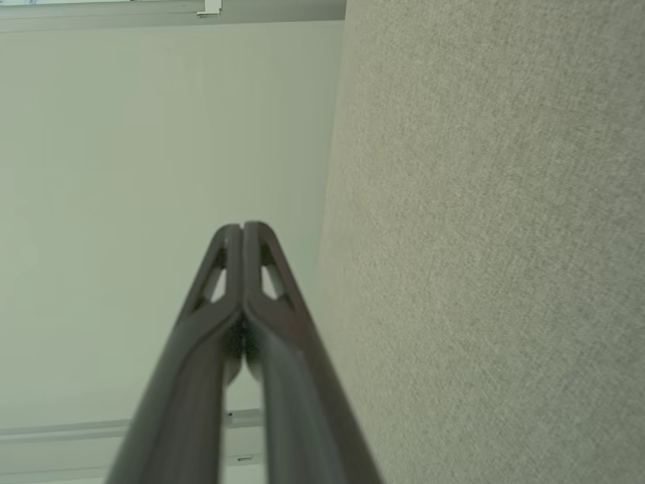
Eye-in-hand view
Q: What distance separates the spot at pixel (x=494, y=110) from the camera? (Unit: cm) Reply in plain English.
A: The image puts the spot at pixel (x=494, y=110) at a depth of 22.6 cm.
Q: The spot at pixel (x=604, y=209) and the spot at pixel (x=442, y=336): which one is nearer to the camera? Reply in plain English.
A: The spot at pixel (x=604, y=209) and the spot at pixel (x=442, y=336) differ in depth, and the closer of them is the spot at pixel (x=604, y=209).
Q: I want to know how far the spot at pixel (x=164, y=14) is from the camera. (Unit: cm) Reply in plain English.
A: The spot at pixel (x=164, y=14) has a depth from the camera of 68.7 cm.
